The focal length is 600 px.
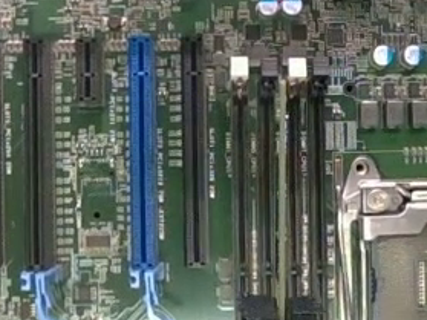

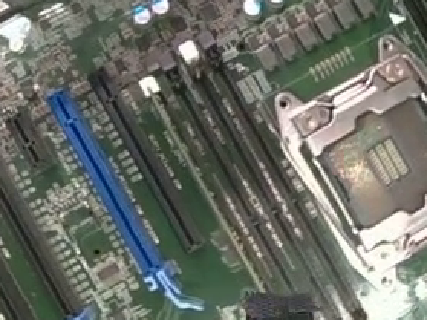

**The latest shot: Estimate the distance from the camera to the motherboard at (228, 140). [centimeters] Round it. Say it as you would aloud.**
Twenty-seven centimetres

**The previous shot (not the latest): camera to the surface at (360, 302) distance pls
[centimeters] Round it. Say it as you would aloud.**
Twenty-four centimetres

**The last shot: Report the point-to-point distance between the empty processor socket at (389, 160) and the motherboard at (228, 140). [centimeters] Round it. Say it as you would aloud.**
Seven centimetres

